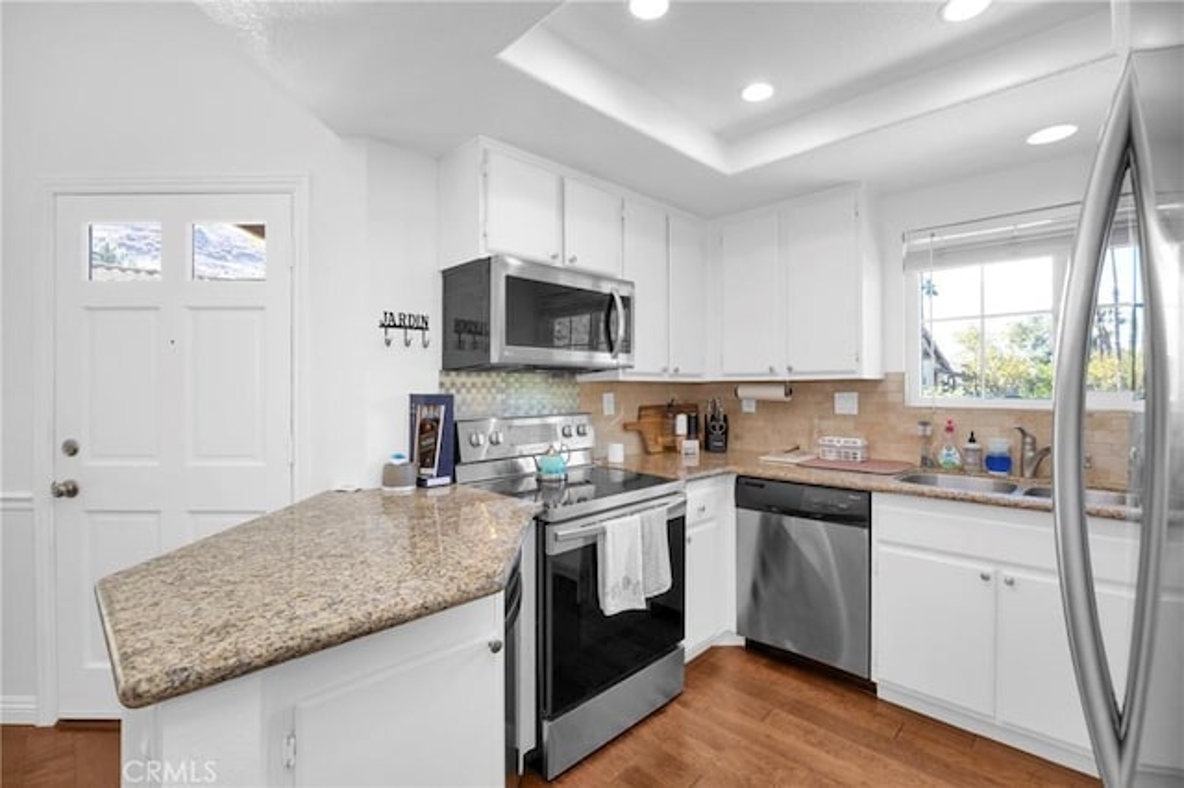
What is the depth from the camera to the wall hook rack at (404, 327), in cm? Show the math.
Edges: (378, 327), (429, 327)
Real span parallel to the image plane ~ 21.2 cm
Span in the image = 429 - 378 = 51 px
Focal length ~ 520 px
Depth = focal length * real span / span in the image = 520 * 21.2 / 51 = 216.2 cm
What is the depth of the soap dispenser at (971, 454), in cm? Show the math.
Edges: (971, 430), (971, 472)
Real span parallel to the image plane ~ 20.2 cm
Span in the image = 472 - 430 = 42 px
Depth = focal length * real span / span in the image = 520 * 20.2 / 42 = 250.1 cm
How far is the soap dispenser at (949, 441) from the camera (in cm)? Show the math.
Edges: (949, 418), (949, 469)
Real span parallel to the image plane ~ 25.1 cm
Span in the image = 469 - 418 = 51 px
Depth = focal length * real span / span in the image = 520 * 25.1 / 51 = 255.9 cm
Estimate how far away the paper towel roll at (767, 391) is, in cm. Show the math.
Edges: (735, 392), (792, 393)
Real span parallel to the image plane ~ 33.9 cm
Span in the image = sqrt((792 - 735)**2 + (393 - 392)**2) = 57 px
Depth = focal length * real span / span in the image = 520 * 33.9 / 57 = 309.3 cm
